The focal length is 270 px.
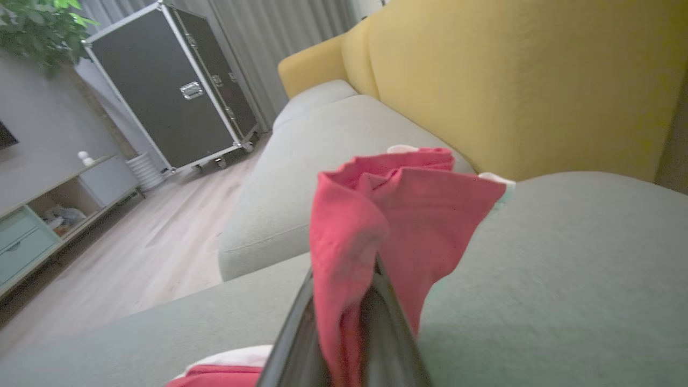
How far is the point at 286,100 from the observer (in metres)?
3.218

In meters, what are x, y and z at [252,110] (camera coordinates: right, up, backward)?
(-1.096, 1.254, -3.152)

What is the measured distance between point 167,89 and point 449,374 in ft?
8.778

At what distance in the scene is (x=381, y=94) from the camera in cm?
129.1

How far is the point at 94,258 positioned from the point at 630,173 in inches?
99.49

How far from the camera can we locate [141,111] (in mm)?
2147

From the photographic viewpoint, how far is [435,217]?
127 millimetres

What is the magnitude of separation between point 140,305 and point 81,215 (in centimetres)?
166.9

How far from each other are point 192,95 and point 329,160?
83.03 inches

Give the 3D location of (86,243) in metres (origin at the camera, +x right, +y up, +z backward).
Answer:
(-2.070, -0.227, -2.056)

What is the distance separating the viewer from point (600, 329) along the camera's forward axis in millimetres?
168

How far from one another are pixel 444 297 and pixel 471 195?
0.427ft

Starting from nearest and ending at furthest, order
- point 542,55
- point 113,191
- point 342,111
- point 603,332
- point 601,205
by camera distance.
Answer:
point 603,332 < point 601,205 < point 542,55 < point 342,111 < point 113,191

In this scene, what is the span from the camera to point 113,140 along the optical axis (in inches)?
106.08

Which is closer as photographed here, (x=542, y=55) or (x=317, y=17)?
(x=542, y=55)

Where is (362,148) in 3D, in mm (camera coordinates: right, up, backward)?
(43, 162, -637)

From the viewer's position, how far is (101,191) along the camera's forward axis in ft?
6.991

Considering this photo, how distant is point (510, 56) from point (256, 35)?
10.764ft

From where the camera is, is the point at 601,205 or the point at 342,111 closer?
the point at 601,205

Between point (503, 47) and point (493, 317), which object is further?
point (503, 47)

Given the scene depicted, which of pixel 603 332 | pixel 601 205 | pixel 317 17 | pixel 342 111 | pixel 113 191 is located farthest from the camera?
pixel 317 17

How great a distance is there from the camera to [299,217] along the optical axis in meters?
0.514

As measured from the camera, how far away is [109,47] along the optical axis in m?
1.895
